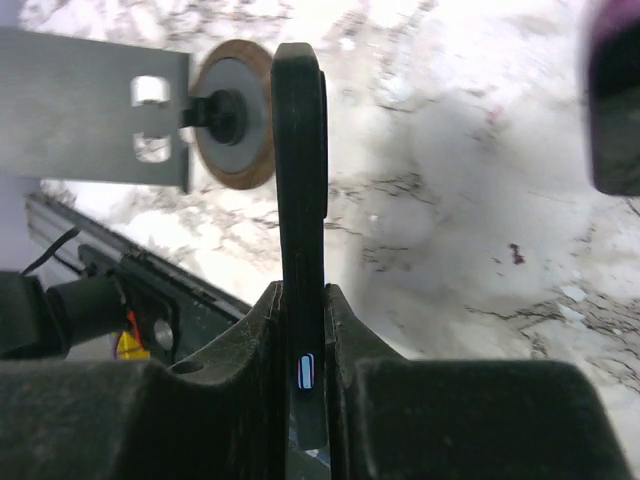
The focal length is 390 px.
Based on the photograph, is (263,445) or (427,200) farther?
(427,200)

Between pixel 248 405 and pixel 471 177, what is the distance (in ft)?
0.48

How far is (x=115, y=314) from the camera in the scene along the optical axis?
1.275 feet

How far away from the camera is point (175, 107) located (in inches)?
7.83

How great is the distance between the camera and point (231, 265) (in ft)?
0.97

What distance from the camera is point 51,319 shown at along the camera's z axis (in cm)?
34.0

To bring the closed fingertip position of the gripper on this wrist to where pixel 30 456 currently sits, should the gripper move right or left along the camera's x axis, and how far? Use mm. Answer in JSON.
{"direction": "left", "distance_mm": 16}

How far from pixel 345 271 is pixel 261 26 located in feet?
0.51

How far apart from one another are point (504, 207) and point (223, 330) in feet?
0.78

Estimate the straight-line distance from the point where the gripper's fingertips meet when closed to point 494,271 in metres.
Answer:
0.09

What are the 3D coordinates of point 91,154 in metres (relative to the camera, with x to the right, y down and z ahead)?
(-0.118, -0.045, 0.197)

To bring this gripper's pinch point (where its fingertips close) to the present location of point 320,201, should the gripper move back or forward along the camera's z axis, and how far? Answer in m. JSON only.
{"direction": "back", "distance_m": 0.051}

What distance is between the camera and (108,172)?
20.1 centimetres

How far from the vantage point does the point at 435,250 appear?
0.19 meters

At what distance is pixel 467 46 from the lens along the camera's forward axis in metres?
0.17

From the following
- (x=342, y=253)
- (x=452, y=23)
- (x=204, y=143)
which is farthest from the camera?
(x=204, y=143)

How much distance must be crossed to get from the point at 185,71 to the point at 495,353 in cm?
20.2

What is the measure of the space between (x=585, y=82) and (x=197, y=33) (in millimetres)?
240

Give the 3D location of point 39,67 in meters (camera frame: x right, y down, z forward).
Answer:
(-0.131, -0.081, 0.178)

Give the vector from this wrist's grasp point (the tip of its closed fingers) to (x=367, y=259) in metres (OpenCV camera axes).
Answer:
(0.030, -0.010, 0.069)

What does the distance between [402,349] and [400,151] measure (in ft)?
0.35

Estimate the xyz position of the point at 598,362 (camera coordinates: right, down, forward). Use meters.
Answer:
(0.112, 0.049, 0.157)

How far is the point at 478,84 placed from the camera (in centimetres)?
16.5

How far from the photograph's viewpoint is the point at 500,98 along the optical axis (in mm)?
161

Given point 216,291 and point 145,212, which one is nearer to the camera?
point 216,291

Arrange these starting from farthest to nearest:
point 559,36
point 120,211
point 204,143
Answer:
point 120,211, point 204,143, point 559,36

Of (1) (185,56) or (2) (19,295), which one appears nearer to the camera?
(1) (185,56)
